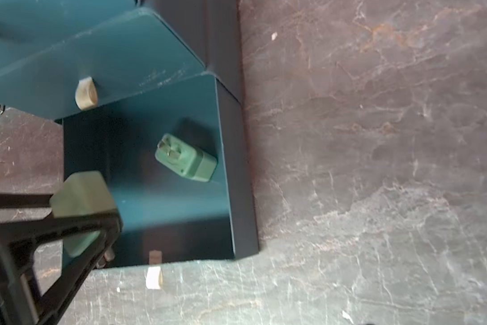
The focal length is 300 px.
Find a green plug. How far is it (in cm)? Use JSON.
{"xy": [189, 162], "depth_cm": 26.4}
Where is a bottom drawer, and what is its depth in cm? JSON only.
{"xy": [186, 218], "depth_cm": 30.9}
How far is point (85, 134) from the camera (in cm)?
33.9
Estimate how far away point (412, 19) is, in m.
0.25
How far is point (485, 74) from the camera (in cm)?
22.6
